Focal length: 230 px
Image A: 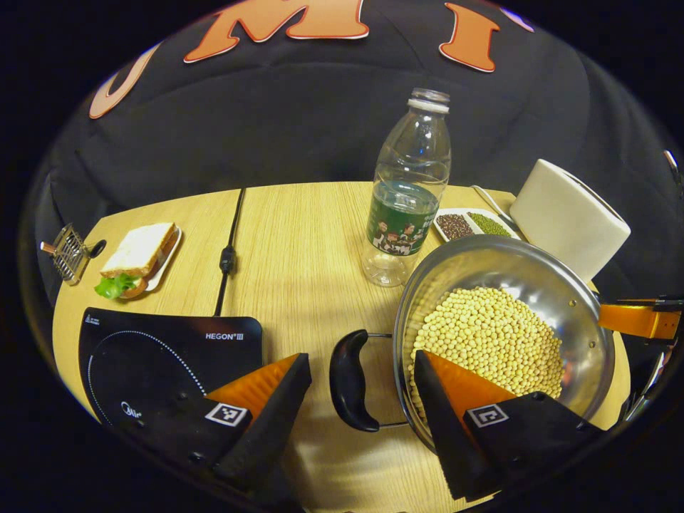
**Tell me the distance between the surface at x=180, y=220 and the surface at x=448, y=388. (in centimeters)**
47.8 centimeters

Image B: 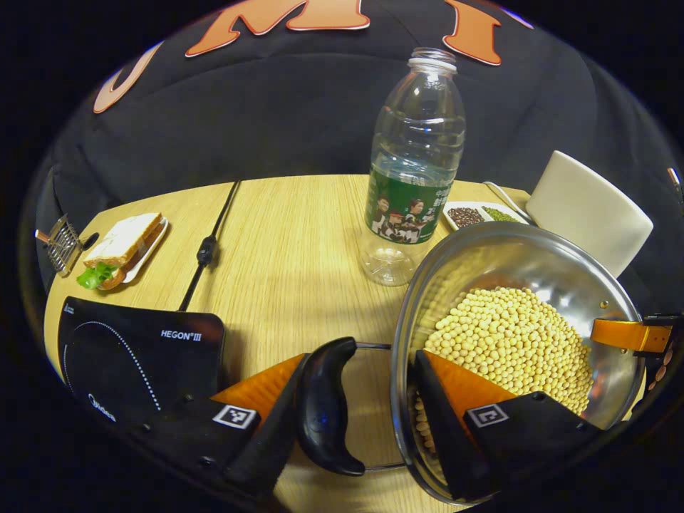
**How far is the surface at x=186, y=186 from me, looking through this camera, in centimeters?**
41.2 centimeters

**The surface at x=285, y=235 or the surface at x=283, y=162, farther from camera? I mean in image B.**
the surface at x=283, y=162

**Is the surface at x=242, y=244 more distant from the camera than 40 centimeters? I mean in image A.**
no

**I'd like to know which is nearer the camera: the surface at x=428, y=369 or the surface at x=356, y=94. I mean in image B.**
the surface at x=428, y=369

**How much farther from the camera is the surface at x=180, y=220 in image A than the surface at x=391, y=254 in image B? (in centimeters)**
16.2 centimeters

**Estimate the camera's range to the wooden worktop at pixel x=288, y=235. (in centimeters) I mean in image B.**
27.5 centimeters

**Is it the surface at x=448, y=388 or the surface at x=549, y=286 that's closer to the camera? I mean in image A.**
the surface at x=448, y=388

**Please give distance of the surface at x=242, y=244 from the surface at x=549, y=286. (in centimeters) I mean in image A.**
42.4 centimeters

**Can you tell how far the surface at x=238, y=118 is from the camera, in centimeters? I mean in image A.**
31.9 centimeters

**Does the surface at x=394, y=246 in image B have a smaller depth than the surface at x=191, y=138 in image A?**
yes

